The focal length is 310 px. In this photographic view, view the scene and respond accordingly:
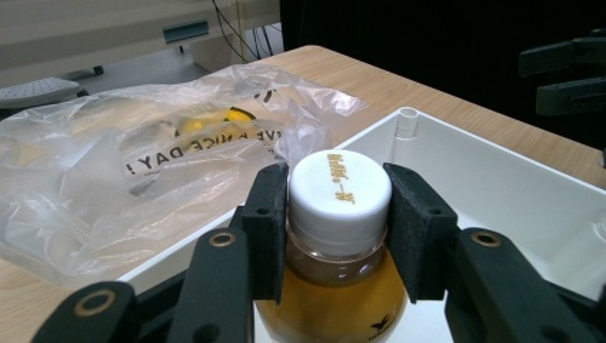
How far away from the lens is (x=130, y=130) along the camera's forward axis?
304 mm

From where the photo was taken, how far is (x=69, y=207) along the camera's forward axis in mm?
201

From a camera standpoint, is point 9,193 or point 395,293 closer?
point 395,293

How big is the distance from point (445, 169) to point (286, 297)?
25.2 cm

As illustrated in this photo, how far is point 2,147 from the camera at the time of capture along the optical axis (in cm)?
21.9

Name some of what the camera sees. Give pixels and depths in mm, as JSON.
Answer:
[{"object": "cap", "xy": [340, 193], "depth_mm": 81}]

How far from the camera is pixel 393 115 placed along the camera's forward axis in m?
0.286

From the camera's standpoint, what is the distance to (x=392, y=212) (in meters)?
0.087

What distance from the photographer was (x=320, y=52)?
631 millimetres

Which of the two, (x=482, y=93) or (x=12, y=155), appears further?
(x=482, y=93)

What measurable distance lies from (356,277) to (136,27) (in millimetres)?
1515

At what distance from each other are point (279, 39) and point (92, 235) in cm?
194.9

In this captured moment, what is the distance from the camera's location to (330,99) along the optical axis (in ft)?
1.073

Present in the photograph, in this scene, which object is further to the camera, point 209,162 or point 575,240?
point 575,240

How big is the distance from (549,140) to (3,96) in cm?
199.9

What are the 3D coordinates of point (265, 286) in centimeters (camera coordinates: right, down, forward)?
(-0.9, 2.8, 7.6)

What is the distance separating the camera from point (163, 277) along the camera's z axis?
0.562ft

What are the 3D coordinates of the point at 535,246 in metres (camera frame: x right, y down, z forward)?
(0.195, 0.063, 0.259)
